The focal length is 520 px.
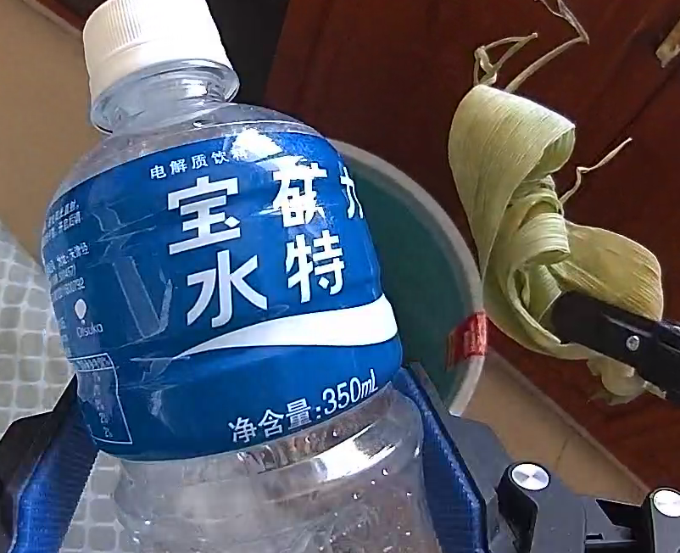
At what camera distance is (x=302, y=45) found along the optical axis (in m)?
0.573

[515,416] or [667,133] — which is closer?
[667,133]

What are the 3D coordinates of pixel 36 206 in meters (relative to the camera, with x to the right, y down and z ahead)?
(-0.477, -0.108, 0.719)

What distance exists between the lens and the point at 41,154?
758 mm

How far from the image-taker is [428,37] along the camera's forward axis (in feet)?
1.573

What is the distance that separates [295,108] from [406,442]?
2.053 ft

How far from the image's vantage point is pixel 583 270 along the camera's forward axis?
192 mm

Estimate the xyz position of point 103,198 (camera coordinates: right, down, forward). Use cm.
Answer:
(-3.7, -1.2, 7.5)

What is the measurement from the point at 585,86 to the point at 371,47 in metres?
0.233

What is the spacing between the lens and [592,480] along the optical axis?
80.5cm

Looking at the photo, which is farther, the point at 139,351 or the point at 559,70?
the point at 559,70

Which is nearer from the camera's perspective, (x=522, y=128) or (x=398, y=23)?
(x=522, y=128)

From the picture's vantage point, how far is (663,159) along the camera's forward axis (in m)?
0.416

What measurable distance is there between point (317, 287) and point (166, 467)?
0.037 m

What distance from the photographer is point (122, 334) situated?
7.5 cm

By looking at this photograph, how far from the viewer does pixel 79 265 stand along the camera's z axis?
7.7 centimetres

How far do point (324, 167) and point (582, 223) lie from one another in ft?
1.677

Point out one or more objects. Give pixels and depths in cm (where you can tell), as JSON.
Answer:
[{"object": "bin", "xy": [420, 252], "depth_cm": 38.4}, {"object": "clear plastic bottle", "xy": [238, 303]}, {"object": "husks", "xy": [526, 218], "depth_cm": 18.0}]
